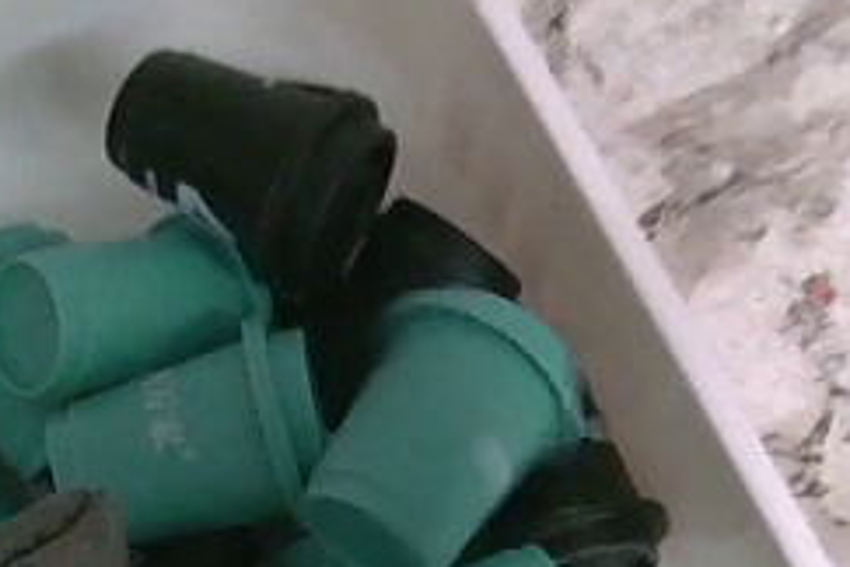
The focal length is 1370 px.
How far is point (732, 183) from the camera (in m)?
0.293
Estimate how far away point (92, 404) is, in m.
0.222
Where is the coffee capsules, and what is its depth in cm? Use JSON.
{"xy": [418, 477], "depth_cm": 20.3}
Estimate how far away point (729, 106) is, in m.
0.298
